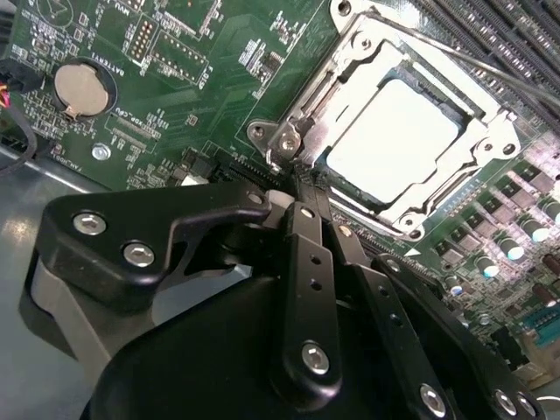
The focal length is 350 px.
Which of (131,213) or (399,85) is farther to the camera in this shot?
(399,85)

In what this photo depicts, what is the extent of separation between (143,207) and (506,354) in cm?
22.5

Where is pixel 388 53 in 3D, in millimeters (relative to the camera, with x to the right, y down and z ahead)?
(40, -56, 124)

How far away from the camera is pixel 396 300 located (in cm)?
9.2

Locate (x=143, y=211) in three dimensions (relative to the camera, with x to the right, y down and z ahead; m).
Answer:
(-0.032, 0.001, 0.082)

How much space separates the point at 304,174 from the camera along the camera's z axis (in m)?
0.150

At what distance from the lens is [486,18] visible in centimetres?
12.2

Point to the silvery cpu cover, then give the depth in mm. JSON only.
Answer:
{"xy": [359, 45], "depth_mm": 123}

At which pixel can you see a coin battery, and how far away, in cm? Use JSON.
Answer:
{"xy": [81, 87], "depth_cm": 13.1}

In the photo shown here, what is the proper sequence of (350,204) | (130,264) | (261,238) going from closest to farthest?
(130,264) < (261,238) < (350,204)

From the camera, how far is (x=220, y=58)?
13.1cm

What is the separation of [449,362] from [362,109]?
91 millimetres

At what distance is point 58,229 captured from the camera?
2.59 inches

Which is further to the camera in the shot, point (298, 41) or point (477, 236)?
point (477, 236)

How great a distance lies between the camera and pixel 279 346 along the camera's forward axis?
6.3cm

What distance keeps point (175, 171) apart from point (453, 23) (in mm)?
124

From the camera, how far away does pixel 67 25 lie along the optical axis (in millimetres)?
125

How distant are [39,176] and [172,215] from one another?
0.098 metres

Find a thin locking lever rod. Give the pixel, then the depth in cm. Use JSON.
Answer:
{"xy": [464, 59], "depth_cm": 13.0}

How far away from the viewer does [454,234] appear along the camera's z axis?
0.566ft
